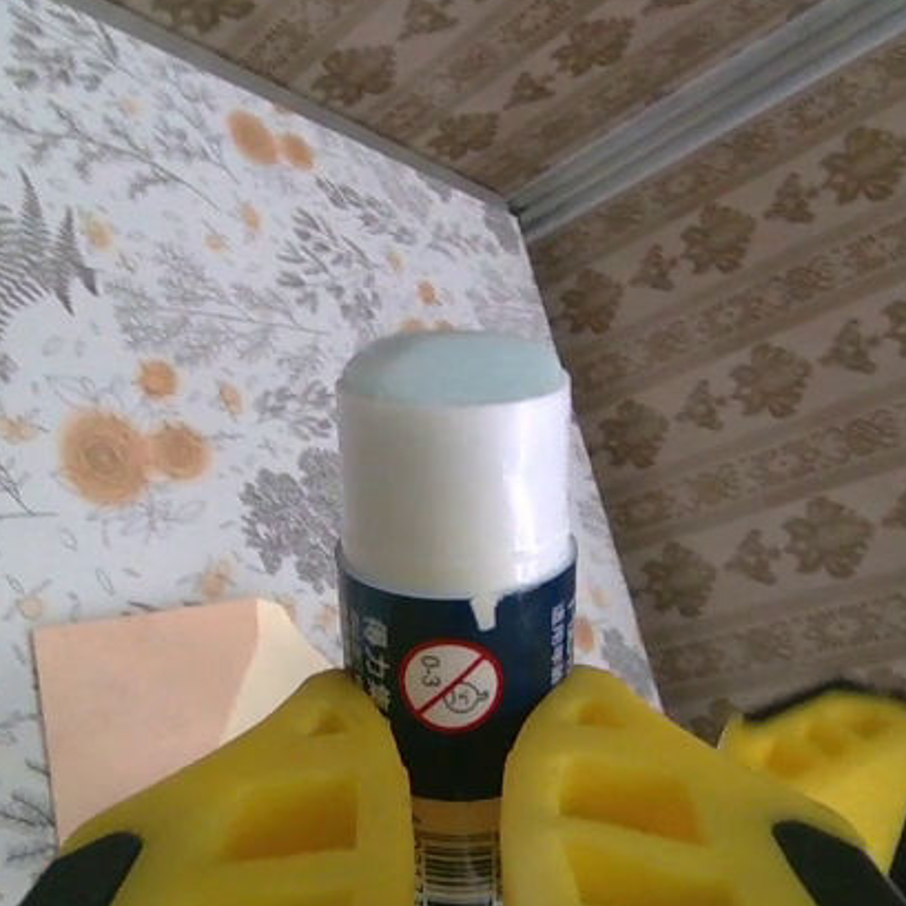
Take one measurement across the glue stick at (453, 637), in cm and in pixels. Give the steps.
Real span ≈ 2.3 cm
Endpoints: (344, 637), (572, 637)
Span in the image = 572 − 344 = 228 px
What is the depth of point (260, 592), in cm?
43.8
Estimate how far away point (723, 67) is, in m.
0.77
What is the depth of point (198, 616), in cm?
40.1
